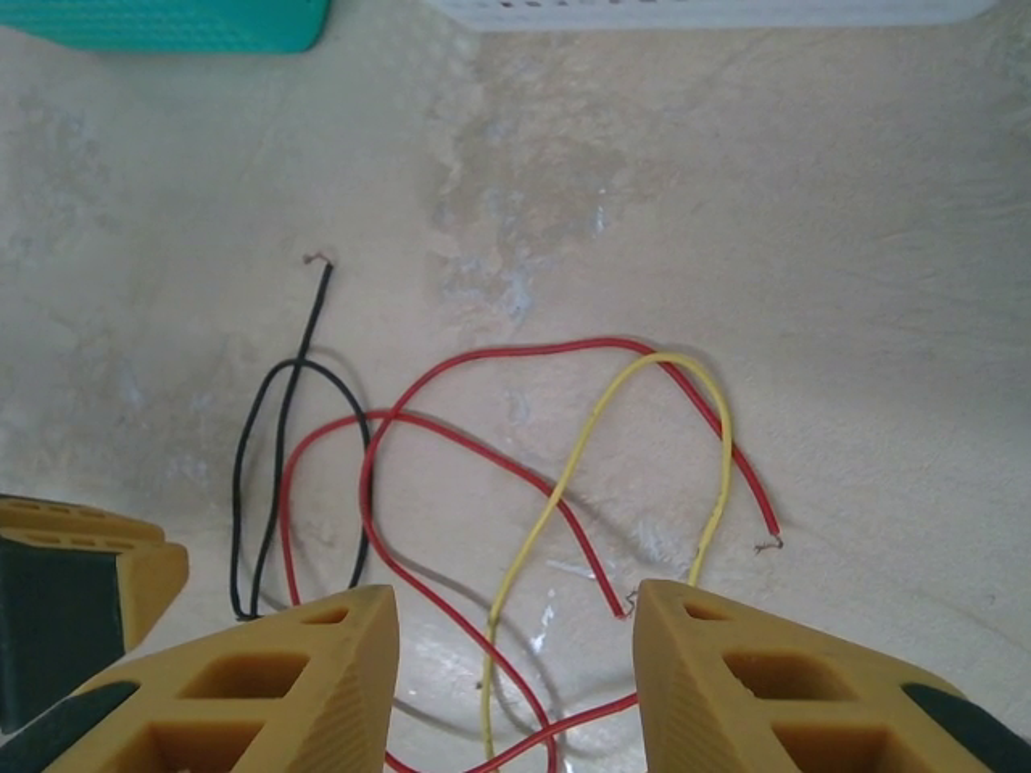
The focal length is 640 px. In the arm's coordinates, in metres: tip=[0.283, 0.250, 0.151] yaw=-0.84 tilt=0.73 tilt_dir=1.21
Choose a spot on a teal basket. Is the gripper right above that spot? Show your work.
Teal basket: pixel (131, 28)
Going straight down, the gripper lands at: (669, 542)
Gap right in the image ≈ -0.239 m
Gap up in the image ≈ 0.237 m
Image right, in the arm's axes = (cos(yaw), sin(yaw)) = (cos(-0.84), sin(-0.84)) = (0.667, -0.745)
Image up, in the arm's axes = (-sin(yaw), cos(yaw)) = (0.745, 0.667)
Move = gap right * image right + gap up * image up = -0.239 * (0.667, -0.745) + 0.237 * (0.745, 0.667) = (0.017, 0.336) m
New position = tip + move = (0.283, 0.250) + (0.017, 0.336) = (0.300, 0.586) m
Distance to move = sqrt(0.017^2 + 0.336^2) = 0.336 m
Lined up (within 0.02 m)? 0.336 >= 0.02, so no
